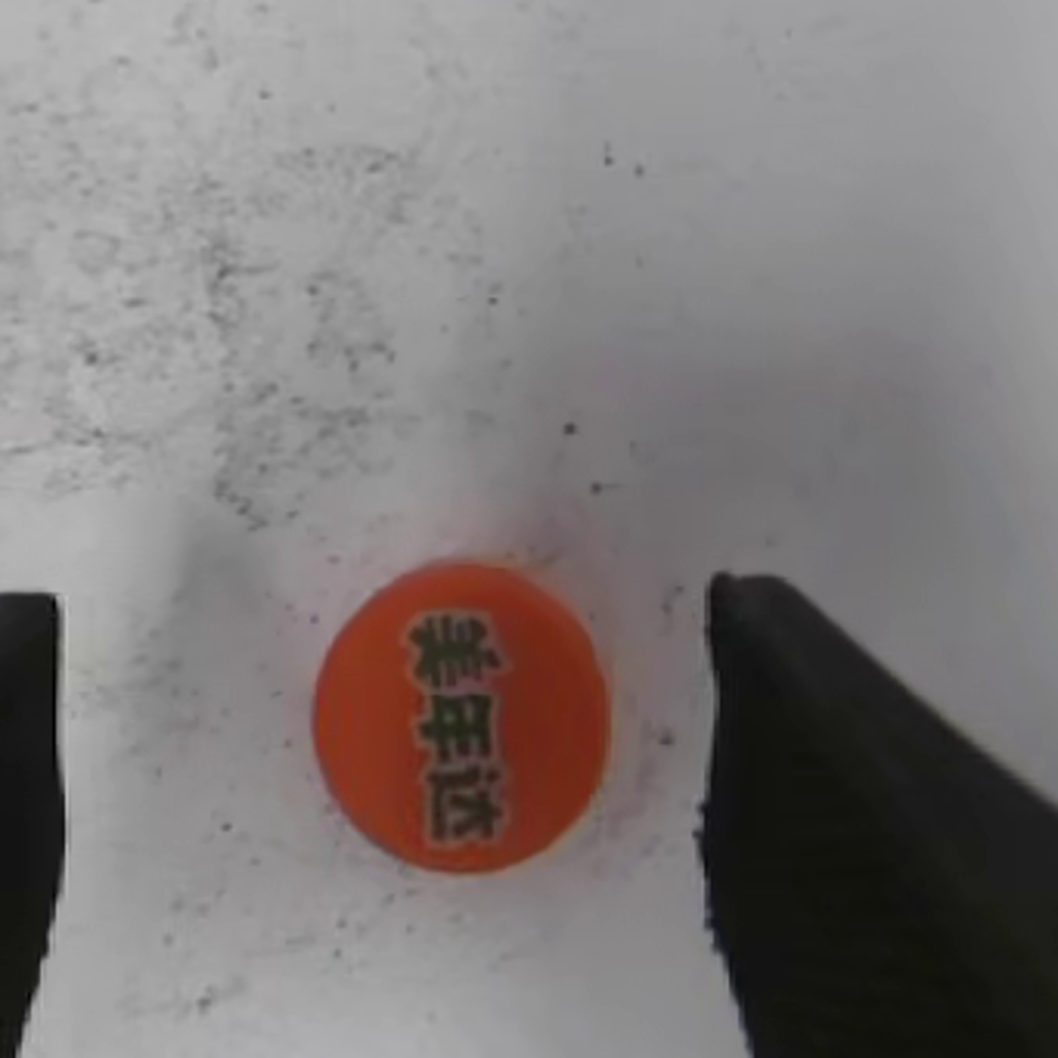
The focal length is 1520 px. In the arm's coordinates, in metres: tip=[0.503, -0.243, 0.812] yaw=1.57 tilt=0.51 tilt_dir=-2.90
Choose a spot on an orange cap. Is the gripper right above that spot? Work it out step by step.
Orange cap: at (457, 718)
Spot straight below the gripper: (414, 672)
Error right in the picture ≈ 0.004 m
Error up in the picture ≈ -0.004 m
Picture right, in the arm's axes = (cos(yaw), sin(yaw)) = (cos(1.57), sin(1.57)) = (0.001, 1.000)
Picture up, in the arm's axes = (-sin(yaw), cos(yaw)) = (-1.000, 0.001)
Move = error right × picture right + error up × picture up = 0.004 × (0.001, 1.000) + (-0.004) × (-1.000, 0.001) = (0.004, 0.004) m
New position = tip + move = (0.503, -0.243) + (0.004, 0.004) = (0.507, -0.239) m
Distance to move = √(0.004² + 0.004²) = 0.006 m
Lined up (within 0.02 m)? 0.006 < 0.02, so yes
